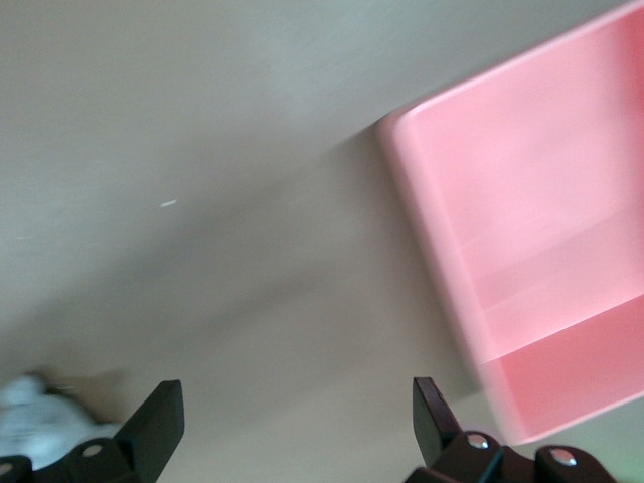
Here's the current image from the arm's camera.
[request] Test item: indicate whether the small grey plush toy is located left or right of the gripper.
[reply] left
[request] If the gripper moves 37 centimeters in the direction it points, is it still short of the pink bin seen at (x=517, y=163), or not?
[reply] no
[request] how much to nudge the hand left or right for the pink bin
[reply] 19.8 centimeters right
[request] How much does the wrist need to advance for the fingertips to be even with the small grey plush toy?
[reply] 21.1 centimeters
